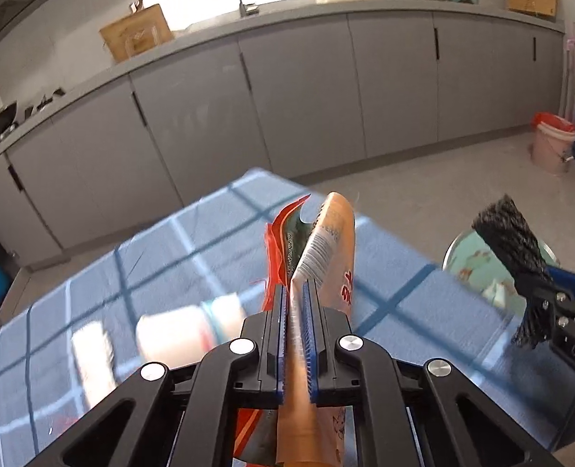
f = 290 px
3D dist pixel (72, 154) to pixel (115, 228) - 0.422 metres
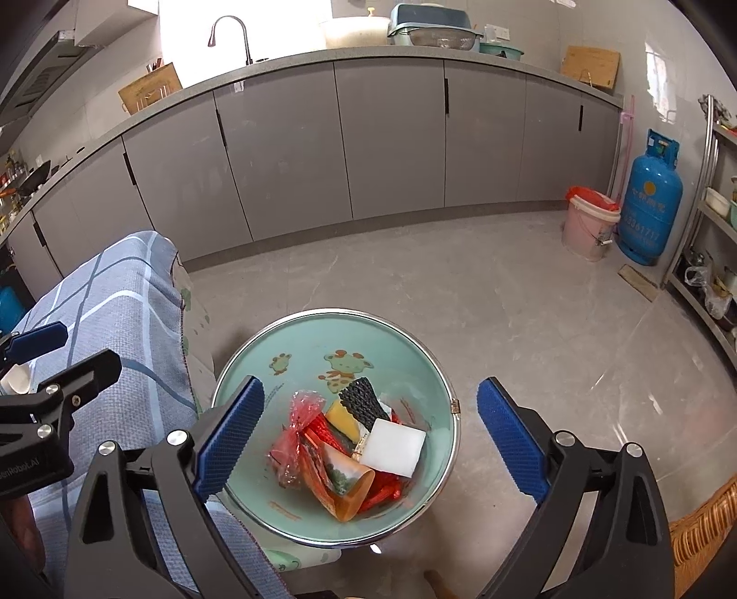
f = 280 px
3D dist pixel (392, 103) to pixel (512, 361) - 0.934 metres
